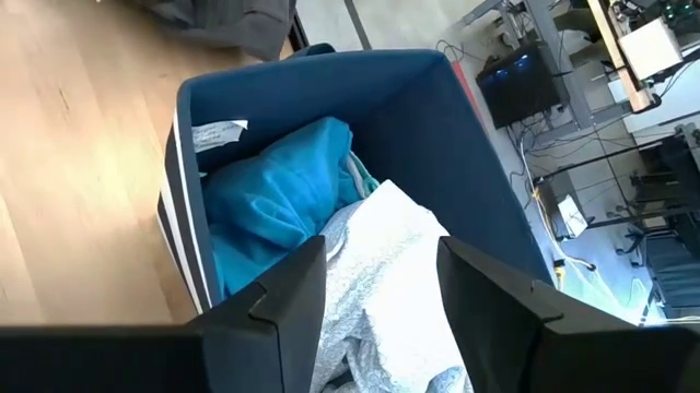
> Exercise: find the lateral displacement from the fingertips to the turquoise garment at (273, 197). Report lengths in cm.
6.8 cm to the left.
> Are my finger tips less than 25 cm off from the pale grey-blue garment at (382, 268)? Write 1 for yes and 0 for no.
1
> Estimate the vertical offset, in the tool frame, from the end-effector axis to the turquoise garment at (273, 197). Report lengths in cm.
3.8 cm down.
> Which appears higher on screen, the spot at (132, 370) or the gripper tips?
The gripper tips.
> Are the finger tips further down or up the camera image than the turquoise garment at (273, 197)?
Down.
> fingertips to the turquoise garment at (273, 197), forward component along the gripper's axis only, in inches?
Approximately 6.2 in.
